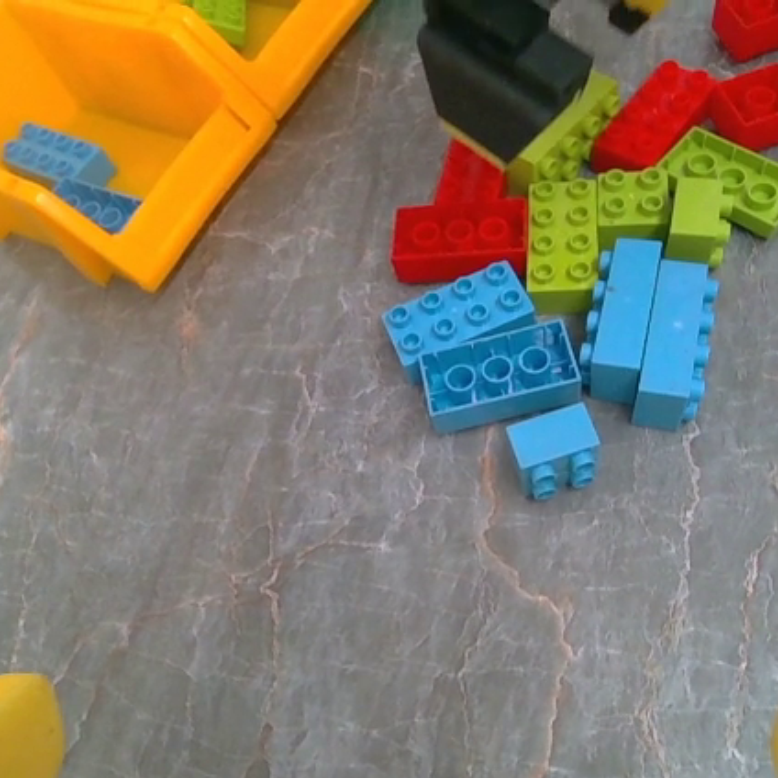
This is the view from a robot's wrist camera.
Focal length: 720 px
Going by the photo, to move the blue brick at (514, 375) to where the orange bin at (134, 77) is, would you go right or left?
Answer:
Left.
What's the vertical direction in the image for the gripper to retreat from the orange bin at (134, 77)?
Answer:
Down.
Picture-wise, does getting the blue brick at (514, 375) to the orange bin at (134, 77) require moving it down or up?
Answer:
Up.
